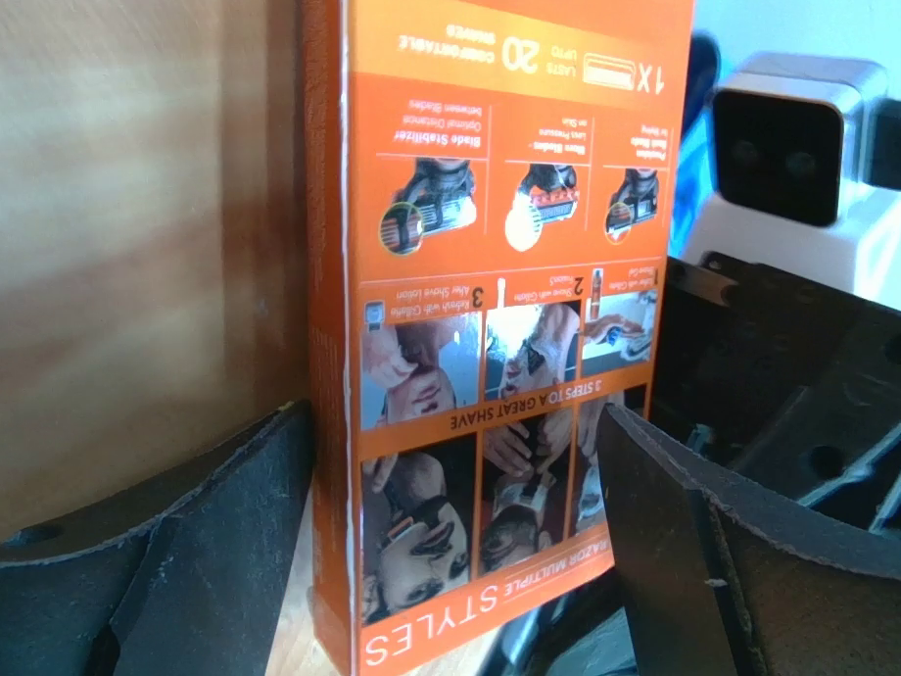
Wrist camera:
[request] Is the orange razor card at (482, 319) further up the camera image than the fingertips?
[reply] yes
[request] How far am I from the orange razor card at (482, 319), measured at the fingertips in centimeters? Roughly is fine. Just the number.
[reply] 3
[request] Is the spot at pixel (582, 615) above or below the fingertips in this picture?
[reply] below
